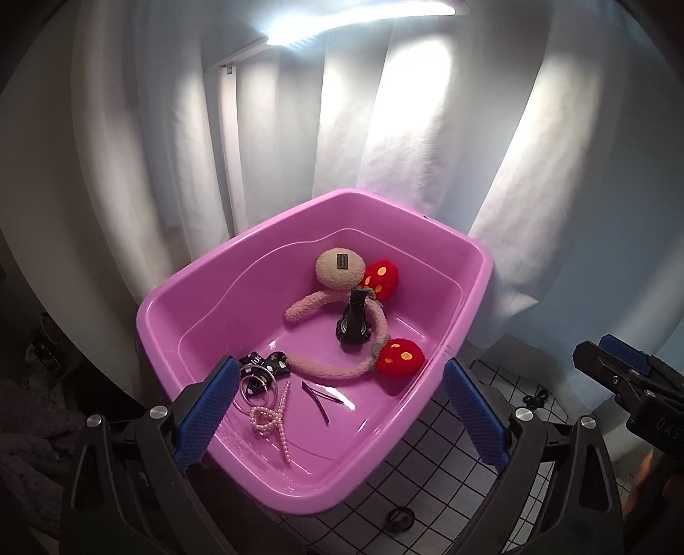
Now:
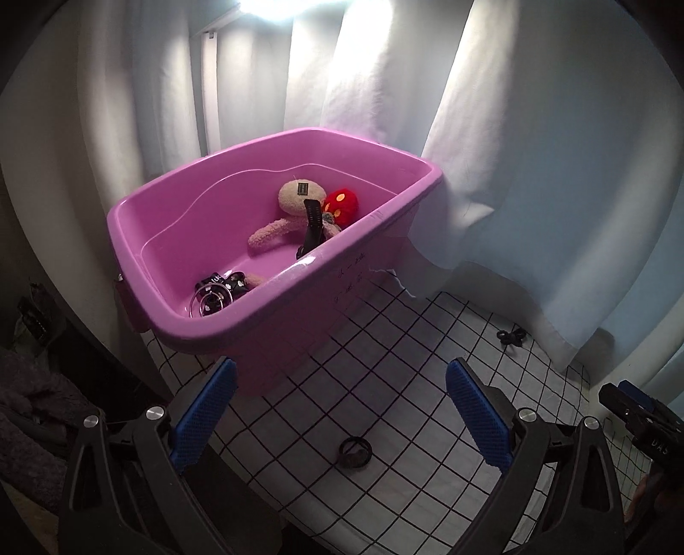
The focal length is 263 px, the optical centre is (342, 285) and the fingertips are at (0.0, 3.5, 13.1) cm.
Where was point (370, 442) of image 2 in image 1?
[413, 510]
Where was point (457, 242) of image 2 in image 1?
[499, 327]
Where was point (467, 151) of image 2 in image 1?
[522, 245]
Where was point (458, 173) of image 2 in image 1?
[509, 263]
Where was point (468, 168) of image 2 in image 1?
[520, 261]
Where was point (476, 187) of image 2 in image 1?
[524, 279]
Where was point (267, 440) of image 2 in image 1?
[324, 515]
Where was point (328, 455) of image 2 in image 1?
[377, 523]
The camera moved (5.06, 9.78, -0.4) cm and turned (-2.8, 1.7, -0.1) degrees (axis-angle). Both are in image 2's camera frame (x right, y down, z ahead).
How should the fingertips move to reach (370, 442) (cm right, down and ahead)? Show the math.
In image 1: (413, 510)
Lens distortion: too large to triangulate
Depth ≈ 25.0 cm
Right of the camera ≈ 3.2 cm
Down from the camera ≈ 17.3 cm
Offset = (right, down, depth) - fingertips = (3.2, 17.3, 25.0) - (0.0, 3.5, 13.1) = (3.2, 13.8, 11.9) cm
Would closing now pinch that exact spot? no
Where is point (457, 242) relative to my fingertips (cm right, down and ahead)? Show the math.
In image 1: (499, 327)
Lens distortion: too large to triangulate
Depth ≈ 31.8 cm
Right of the camera ≈ 15.1 cm
Down from the camera ≈ -5.5 cm
Offset = (right, down, depth) - fingertips = (15.1, -5.5, 31.8) - (0.0, 3.5, 13.1) = (15.1, -9.0, 18.7) cm
Would closing now pinch that exact spot? no
